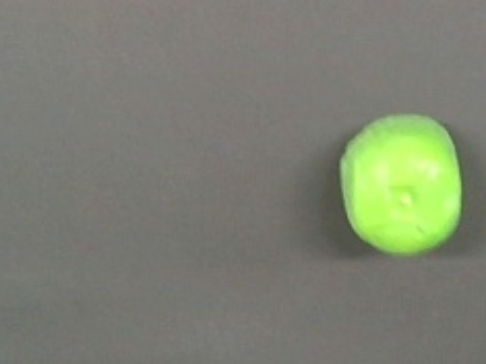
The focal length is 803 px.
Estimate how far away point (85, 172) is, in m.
0.479
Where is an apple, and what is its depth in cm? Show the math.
Pixel: (404, 184)
Endpoints: (401, 114), (401, 255)
Span in the image = 255 - 114 = 141 px
Real span ≈ 7.6 cm
Distance from the camera = focal length * real span / span in the image = 803 * 7.6 / 141 = 43.3 cm
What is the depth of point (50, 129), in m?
0.474
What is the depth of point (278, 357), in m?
0.503
